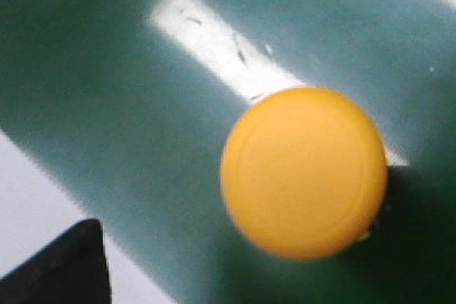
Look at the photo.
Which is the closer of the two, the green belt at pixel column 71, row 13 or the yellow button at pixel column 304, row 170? the yellow button
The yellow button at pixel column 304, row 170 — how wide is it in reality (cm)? 3.8 centimetres
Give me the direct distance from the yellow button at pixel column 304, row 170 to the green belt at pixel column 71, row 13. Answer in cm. 14.2 centimetres
